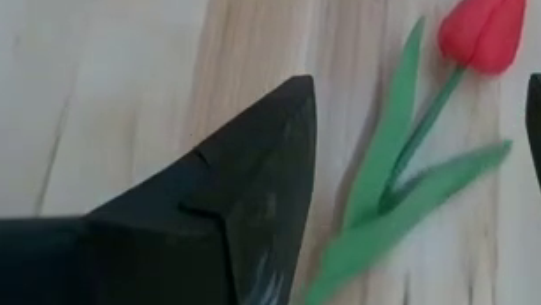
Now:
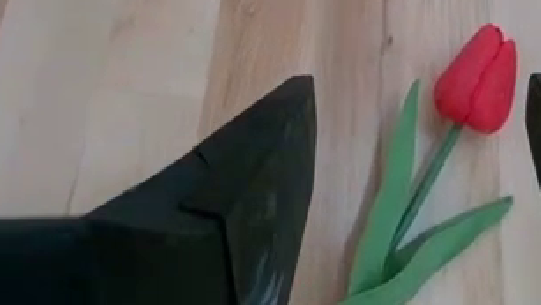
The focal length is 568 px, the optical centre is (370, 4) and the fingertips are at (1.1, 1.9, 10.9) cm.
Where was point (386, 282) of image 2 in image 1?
[383, 216]
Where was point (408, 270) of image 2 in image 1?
[404, 207]
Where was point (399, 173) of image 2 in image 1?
[399, 112]
